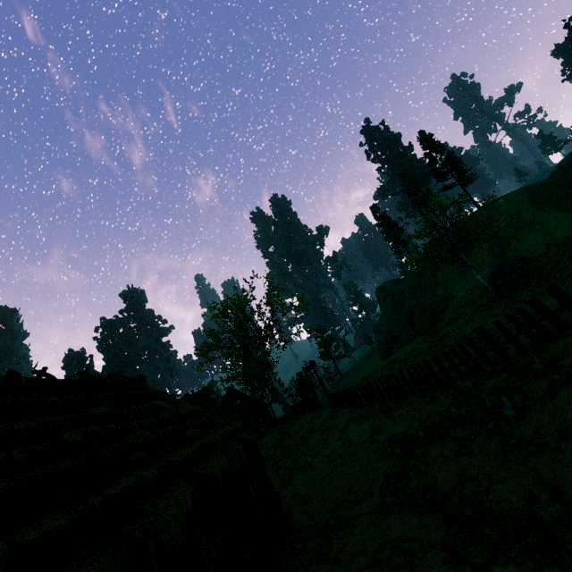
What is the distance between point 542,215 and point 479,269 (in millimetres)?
8411

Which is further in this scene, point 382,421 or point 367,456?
point 382,421

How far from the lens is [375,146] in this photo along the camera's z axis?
7419 cm

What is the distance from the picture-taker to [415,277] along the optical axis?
52.1 meters

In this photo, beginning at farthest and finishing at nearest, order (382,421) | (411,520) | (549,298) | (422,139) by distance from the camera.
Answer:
(422,139)
(549,298)
(382,421)
(411,520)

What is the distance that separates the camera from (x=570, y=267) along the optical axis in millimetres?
21000

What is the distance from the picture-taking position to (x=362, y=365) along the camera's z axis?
5306cm

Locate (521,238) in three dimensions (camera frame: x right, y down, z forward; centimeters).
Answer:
(2738, -556, 3325)

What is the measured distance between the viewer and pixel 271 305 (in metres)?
34.4

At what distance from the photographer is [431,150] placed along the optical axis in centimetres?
4700

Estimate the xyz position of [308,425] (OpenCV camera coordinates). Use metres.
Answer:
(1.68, 10.29, 21.03)

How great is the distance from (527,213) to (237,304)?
36.0 metres

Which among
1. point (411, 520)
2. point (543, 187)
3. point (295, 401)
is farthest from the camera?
point (295, 401)

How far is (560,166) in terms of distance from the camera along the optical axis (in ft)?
109

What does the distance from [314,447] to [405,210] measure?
70.8m

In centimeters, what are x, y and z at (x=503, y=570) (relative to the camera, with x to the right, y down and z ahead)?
(377, 494, 496)

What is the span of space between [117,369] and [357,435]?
81.8m

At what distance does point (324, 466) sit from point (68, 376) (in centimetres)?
8349

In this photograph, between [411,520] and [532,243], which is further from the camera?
[532,243]

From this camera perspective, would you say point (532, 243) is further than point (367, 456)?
Yes

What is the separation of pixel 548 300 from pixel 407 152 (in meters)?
64.1

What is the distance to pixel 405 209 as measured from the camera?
70.6 metres

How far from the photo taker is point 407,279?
5366 cm
